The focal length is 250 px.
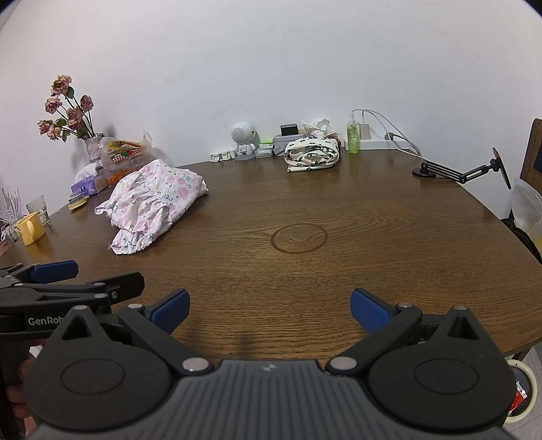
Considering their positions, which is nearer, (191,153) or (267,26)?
(267,26)

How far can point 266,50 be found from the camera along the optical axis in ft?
2.254

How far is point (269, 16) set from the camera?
61.5 cm

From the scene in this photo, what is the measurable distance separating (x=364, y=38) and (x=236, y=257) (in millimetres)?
785

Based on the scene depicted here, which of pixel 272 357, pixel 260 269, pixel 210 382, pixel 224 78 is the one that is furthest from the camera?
pixel 224 78

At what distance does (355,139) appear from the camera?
71.0cm

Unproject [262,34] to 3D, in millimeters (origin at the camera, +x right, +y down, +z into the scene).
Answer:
(-36, -654, 656)

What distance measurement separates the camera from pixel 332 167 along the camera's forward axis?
607mm

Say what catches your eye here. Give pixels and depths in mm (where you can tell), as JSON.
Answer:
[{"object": "wooden table", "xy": [339, 271], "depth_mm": 270}, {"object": "crumpled pink floral garment", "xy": [152, 203], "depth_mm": 436}, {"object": "yellow mug", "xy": [29, 228]}]

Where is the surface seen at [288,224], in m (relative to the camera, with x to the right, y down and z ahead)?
(0.023, -0.009, 0.383)

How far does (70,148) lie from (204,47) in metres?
0.951

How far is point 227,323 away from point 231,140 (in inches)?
30.62

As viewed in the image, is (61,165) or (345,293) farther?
(61,165)

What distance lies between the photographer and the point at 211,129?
2.837 feet

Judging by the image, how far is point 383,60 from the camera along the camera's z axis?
623 millimetres

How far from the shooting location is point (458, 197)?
1.249 ft

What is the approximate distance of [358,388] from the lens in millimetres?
47

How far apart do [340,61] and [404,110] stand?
0.874ft
